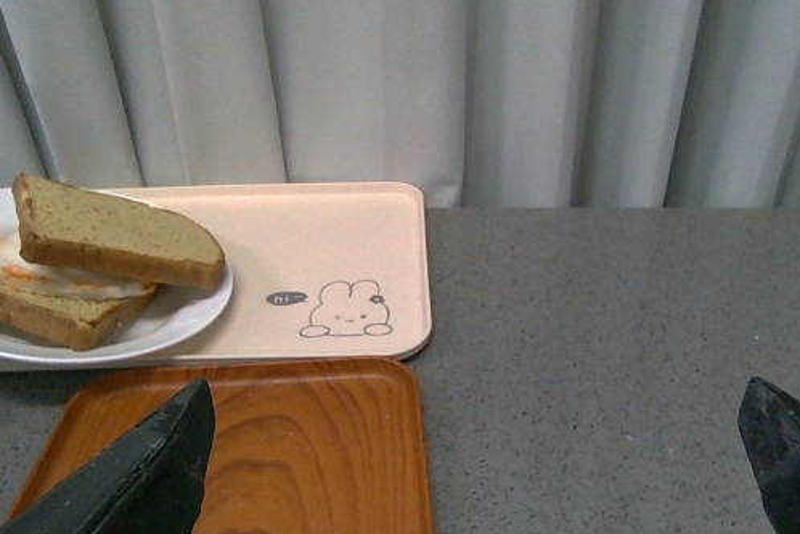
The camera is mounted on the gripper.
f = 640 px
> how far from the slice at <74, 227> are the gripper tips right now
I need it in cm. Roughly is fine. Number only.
43
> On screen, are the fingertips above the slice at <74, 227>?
no
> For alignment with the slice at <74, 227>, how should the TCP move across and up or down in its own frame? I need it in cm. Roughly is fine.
left: 25, then down: 14
